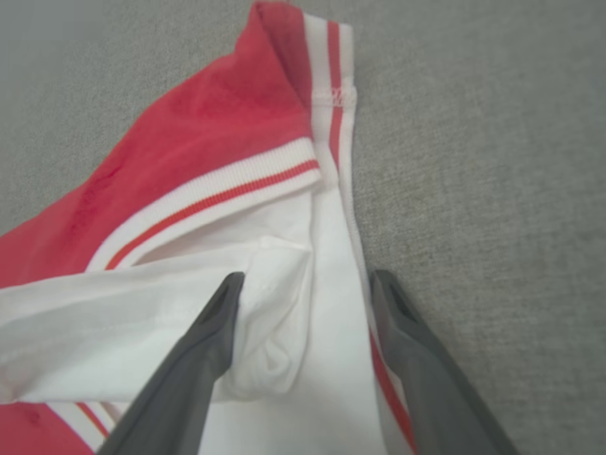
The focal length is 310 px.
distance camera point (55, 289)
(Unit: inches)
4 in.
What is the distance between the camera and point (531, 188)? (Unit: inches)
3 in.
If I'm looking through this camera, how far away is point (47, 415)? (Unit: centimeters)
12 cm.
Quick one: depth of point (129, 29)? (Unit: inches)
8 in.
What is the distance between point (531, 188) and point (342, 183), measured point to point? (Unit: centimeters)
5 cm.
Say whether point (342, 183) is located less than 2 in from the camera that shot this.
No.
